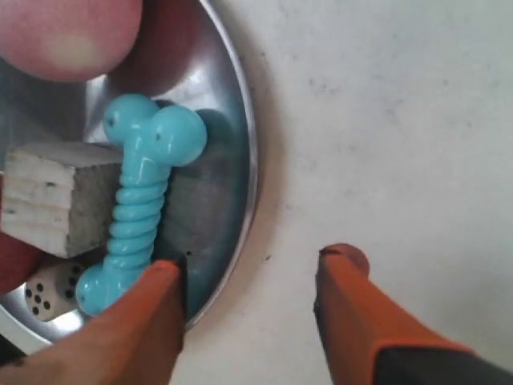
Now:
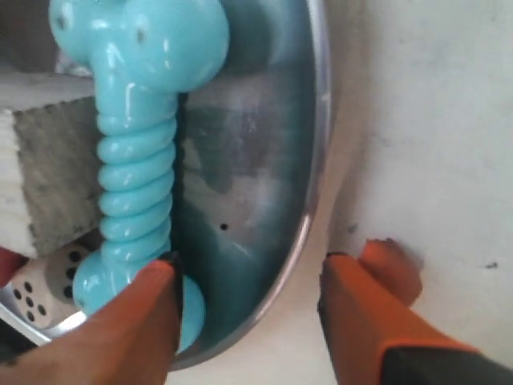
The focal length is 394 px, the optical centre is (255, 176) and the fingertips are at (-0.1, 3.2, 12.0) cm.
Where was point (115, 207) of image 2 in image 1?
[121, 231]
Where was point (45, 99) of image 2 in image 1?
[91, 162]
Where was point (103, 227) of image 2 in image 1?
[108, 244]
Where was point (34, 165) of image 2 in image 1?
[78, 200]
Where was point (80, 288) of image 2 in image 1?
[82, 289]
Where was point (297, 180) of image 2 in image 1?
[236, 224]
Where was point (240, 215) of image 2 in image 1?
[200, 245]
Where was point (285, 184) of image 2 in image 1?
[229, 228]
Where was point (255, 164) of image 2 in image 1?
[212, 213]
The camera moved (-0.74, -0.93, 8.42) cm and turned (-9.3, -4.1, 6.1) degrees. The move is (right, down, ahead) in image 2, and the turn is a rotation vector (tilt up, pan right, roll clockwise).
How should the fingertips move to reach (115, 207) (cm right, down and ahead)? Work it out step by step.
In image 1: (121, 231)
Lens distortion: small
Without the rotation = (121, 231) rotated by (9.3, 4.1, -6.1) degrees = (156, 178)
Parallax in x = 156 - 115 = 41 px
Pixels from centre = 156 - 255 = -99 px
Depth = (focal length * move right - pixels from centre * move ahead) / parallax = (394 * (-0.74) - (-99) * 8.42) / 41 = (-291.56 - (-833.58)) / 41 = 542.02 / 41 = 13.2 cm
Right of the camera = (x - centre x) * depth / focal length = (115 - 255) * 13.2 / 394 = -4.7 cm
Down from the camera = (y - centre y) * depth / focal length = (207 - 176) * 13.2 / 394 = 1.0 cm
From the fingertips = (right, down, depth) - fingertips = (-4.7, 1.0, 13.2) - (-0.1, 3.2, 12.0) = (-4.6, -2.2, 1.2) cm
Would closing now pinch that exact spot? no
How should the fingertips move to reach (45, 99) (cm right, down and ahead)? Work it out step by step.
In image 1: (91, 162)
Lens distortion: small
Without the rotation = (91, 162) rotated by (9.3, 4.1, -6.1) degrees = (117, 114)
Parallax in x = 117 - 45 = 72 px
Pixels from centre = 117 - 255 = -138 px
Depth = (focal length * move right - pixels from centre * move ahead) / parallax = (394 * (-0.74) - (-138) * 8.42) / 72 = (-291.56 - (-1161.96)) / 72 = 870.4 / 72 = 12.1 cm
Right of the camera = (x - centre x) * depth / focal length = (45 - 255) * 12.1 / 394 = -6.4 cm
Down from the camera = (y - centre y) * depth / focal length = (99 - 176) * 12.1 / 394 = -2.4 cm
From the fingertips = (right, down, depth) - fingertips = (-6.4, -2.4, 12.1) - (-0.1, 3.2, 12.0) = (-6.3, -5.6, 0.1) cm
Would closing now pinch that exact spot? no
